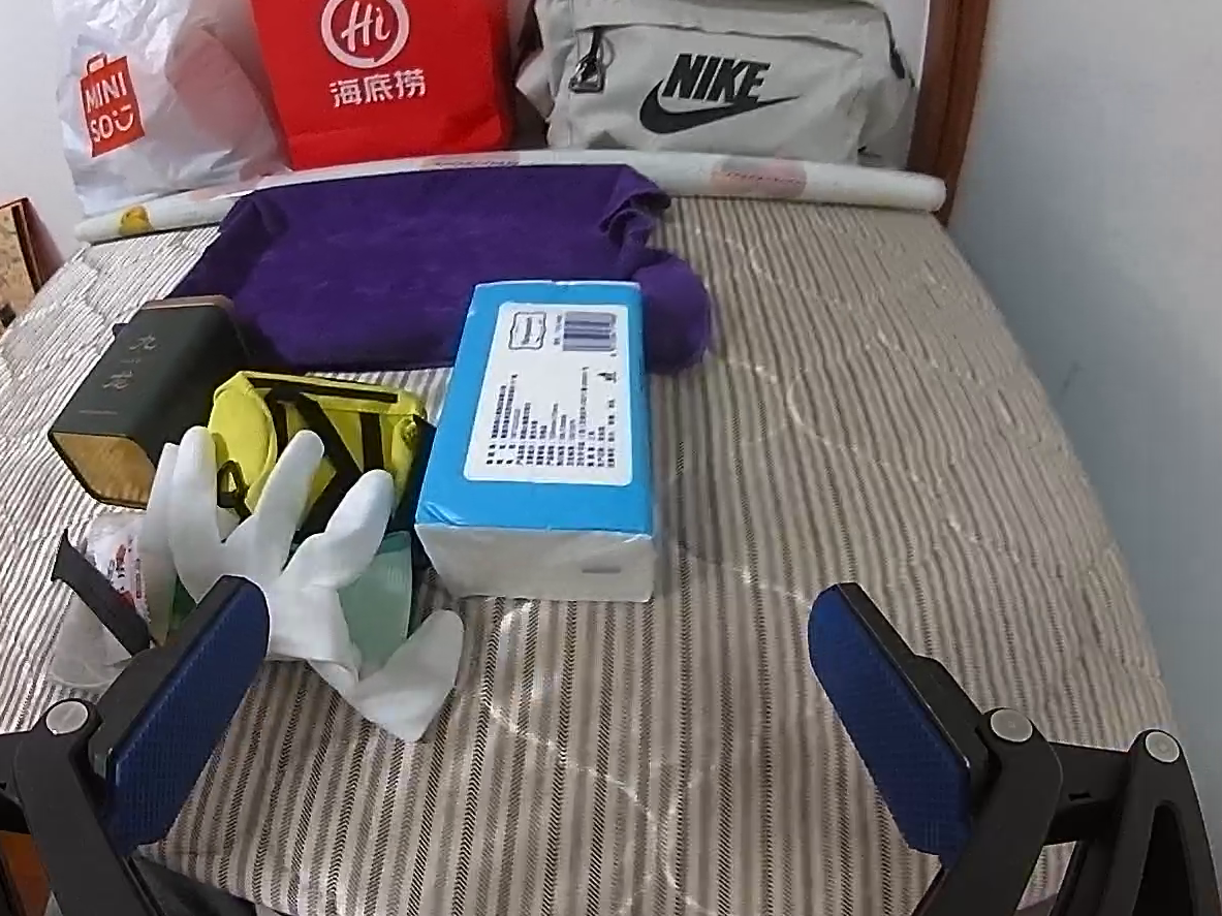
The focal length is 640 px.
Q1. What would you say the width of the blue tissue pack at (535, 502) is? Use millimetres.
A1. 87 millimetres

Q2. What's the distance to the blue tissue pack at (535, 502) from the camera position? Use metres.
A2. 0.233 metres

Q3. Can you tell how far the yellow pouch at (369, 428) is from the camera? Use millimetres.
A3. 290 millimetres

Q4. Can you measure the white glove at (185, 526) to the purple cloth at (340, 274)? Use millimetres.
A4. 288 millimetres

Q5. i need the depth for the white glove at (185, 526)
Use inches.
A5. 8.5 inches

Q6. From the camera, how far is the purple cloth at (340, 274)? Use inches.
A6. 18.2 inches

